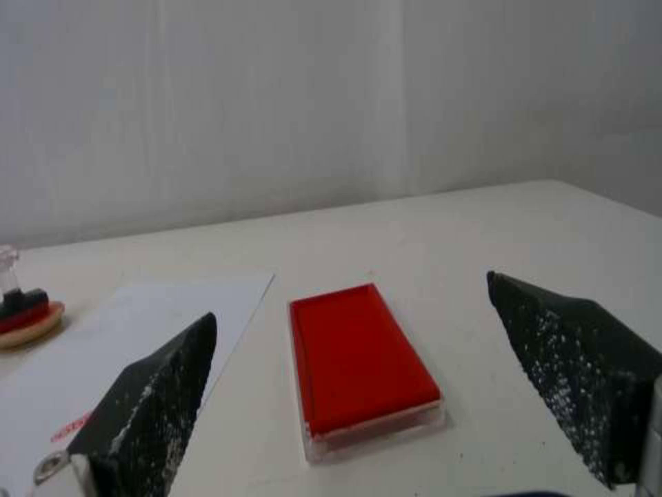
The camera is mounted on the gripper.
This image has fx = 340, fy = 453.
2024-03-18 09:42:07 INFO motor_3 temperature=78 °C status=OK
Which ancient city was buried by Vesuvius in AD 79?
Pompeii
Roughly how far is the surface at (424, 224) from the stamp near (17, 297) in the actual scene? Tell me briefly.
About 18.1 inches, straight-line.
Tell me the distance from the viewpoint to the surface at (165, 227). Tell me briefly.
23.5 inches from the camera.
Tell me the distance from the viewpoint to the stamp near (17, 297). Tell me briefly.
Looks like 12.7 inches.
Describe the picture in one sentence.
Two dark gripper fingers reach over a pale table holding a red pad in a clear case, a white sheet of paper with a red mark, and a round object with a clear knob at the left edge.
quick check: the surface at (424, 224) or the surface at (383, 173) closer to cam? Tell me briefly.
The surface at (424, 224) is closer to the camera.
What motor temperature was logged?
78 °C
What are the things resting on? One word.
Table
